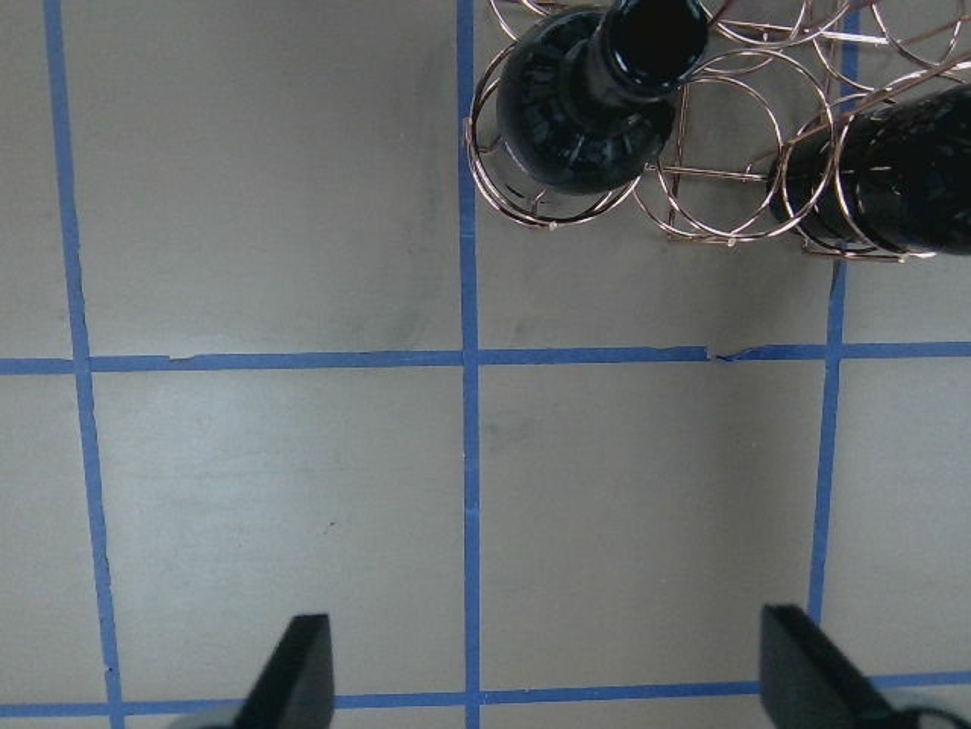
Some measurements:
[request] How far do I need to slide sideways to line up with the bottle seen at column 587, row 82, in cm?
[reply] The lateral move that lines the hand up with the bottle seen at column 587, row 82 is 2.0 cm right.
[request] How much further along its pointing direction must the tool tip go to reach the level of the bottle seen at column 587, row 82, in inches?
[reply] The fingertips would draw level with the bottle seen at column 587, row 82 after a forward move of 3.1 in.
